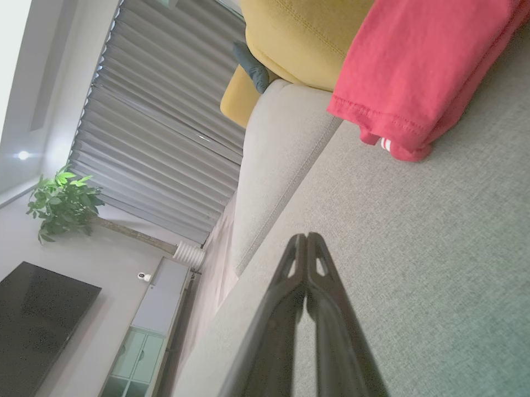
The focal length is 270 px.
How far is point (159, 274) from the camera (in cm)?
298.7
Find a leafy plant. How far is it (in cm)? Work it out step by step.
Location: (66, 202)
Endpoints: (35, 218), (100, 190)
Size in the image = sqrt((100 - 35)^2 + (218 - 190)^2) = 71 px
Actual size: about 74.1 cm
Depth = focal length * actual size / size in the image = 270 * 74.1 / 71 = 281.8 cm
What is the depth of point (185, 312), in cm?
307.9
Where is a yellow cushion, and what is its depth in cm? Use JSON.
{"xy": [301, 31], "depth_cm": 48.4}
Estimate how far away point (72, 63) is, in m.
3.02
